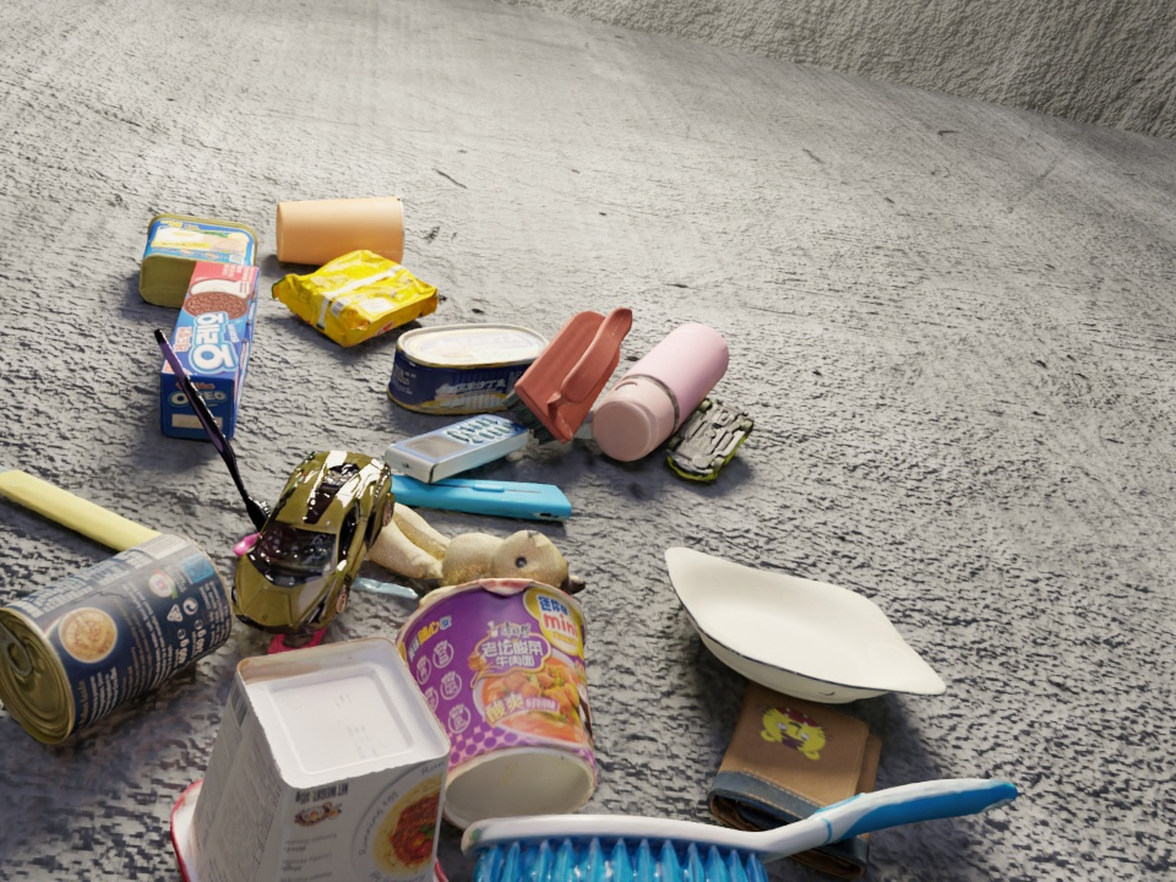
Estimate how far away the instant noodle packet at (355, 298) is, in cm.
105.2
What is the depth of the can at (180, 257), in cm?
102.9
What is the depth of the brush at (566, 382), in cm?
93.4
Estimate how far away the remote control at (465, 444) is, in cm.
87.1
